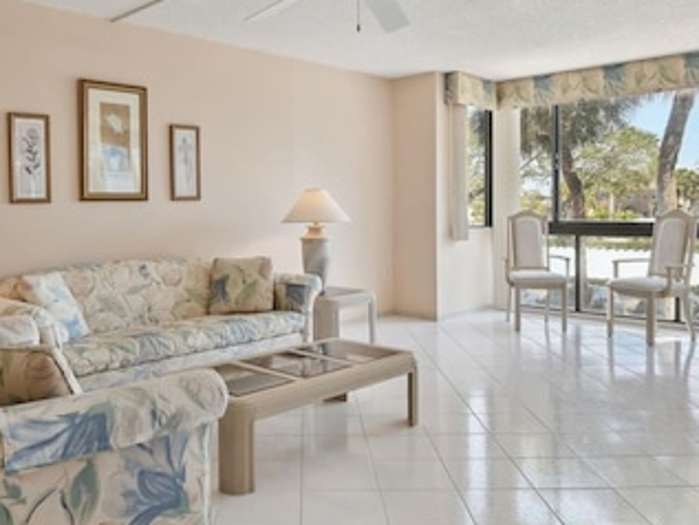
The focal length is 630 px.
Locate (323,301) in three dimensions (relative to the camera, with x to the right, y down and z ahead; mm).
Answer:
(-218, 272, 4771)

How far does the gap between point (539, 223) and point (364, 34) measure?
266 centimetres

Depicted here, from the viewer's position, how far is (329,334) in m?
4.79

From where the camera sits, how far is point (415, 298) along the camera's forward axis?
21.8 ft

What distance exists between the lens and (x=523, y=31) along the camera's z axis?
189 inches

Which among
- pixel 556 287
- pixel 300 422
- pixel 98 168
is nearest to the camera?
pixel 300 422

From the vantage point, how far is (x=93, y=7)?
153 inches

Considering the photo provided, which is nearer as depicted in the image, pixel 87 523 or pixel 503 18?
pixel 87 523

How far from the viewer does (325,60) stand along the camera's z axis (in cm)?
564

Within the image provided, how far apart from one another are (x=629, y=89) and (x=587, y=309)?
227 cm

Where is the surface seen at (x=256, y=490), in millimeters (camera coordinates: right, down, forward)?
(-399, 940, 2705)

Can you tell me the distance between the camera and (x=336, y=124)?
6021mm

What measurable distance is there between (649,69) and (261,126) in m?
3.52

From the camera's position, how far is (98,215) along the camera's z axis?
424 cm

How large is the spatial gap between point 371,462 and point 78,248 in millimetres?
2449

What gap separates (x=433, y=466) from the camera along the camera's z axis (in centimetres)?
299

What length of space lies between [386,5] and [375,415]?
219 cm

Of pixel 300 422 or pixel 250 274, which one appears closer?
pixel 300 422

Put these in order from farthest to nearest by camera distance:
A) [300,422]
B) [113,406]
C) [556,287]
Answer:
1. [556,287]
2. [300,422]
3. [113,406]

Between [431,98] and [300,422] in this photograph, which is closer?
[300,422]

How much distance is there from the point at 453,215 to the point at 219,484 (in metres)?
4.43

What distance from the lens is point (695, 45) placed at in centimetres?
535

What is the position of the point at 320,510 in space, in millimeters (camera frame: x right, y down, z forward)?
(-125, 951, 2550)
